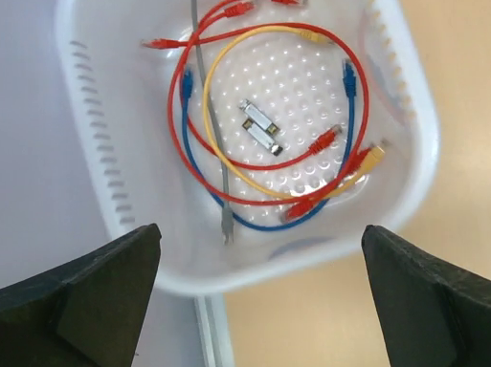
(1) What is the separation between the fingertips and the white plastic basket at (x=91, y=118)?
[A] 52.0cm [B] 27.0cm
Solution: [B] 27.0cm
